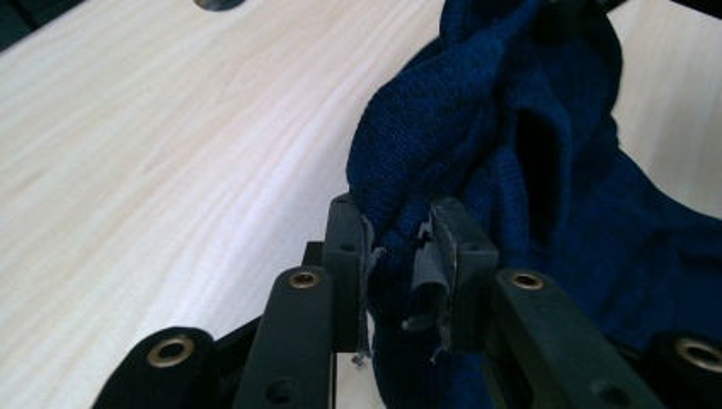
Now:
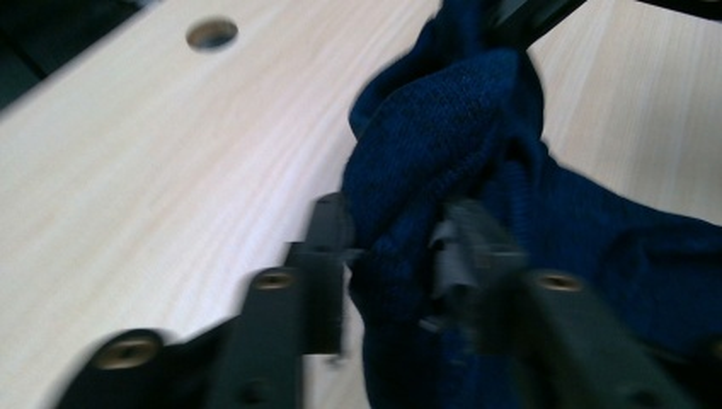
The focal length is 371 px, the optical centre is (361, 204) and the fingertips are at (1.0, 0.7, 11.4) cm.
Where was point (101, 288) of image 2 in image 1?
[90, 254]
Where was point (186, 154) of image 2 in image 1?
[187, 118]
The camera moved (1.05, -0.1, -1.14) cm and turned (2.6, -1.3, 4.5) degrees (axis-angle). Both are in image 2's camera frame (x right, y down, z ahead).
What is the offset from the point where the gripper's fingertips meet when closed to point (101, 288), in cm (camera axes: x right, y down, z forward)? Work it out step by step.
In image 1: (90, 254)
Lens distortion: small
With the camera's turn undone = (90, 254) rotated by (-2.6, 1.3, -4.5) degrees = (106, 291)
Shift in x = 106 − 101 = 5 px, too small to triangulate
Depth by eye ≈ 23.5 cm
Right of the camera ≈ -16.7 cm
Down from the camera ≈ 5.4 cm
Offset = (right, down, depth) − fingertips = (-16.7, 5.4, 23.5) − (1.0, 0.7, 11.4) = (-17.7, 4.7, 12.1) cm
Between the fingers? no
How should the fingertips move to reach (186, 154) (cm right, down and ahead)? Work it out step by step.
In image 1: (187, 118)
Lens distortion: small
With the camera's turn undone = (187, 118) rotated by (-2.6, 1.3, -4.5) degrees = (193, 150)
Shift in x = 193 − 186 = 7 px, too small to triangulate
Depth by eye ≈ 28.7 cm
Right of the camera = (x − centre x) × depth / focal length = (186 − 361) × 28.7 / 371 = -13.5 cm
Down from the camera = (y − centre y) × depth / focal length = (154 − 204) × 28.7 / 371 = -3.9 cm
Offset = (right, down, depth) − fingertips = (-13.5, -3.9, 28.7) − (1.0, 0.7, 11.4) = (-14.5, -4.6, 17.3) cm
Between the fingers? no
